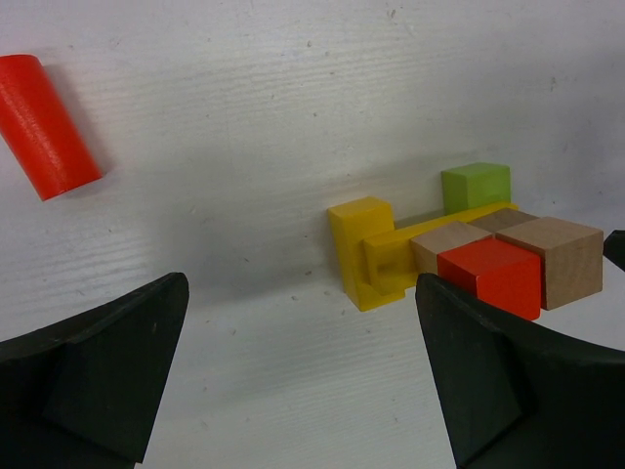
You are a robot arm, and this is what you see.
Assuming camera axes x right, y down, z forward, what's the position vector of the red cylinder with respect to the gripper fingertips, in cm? (-9.8, -6.5, -0.6)
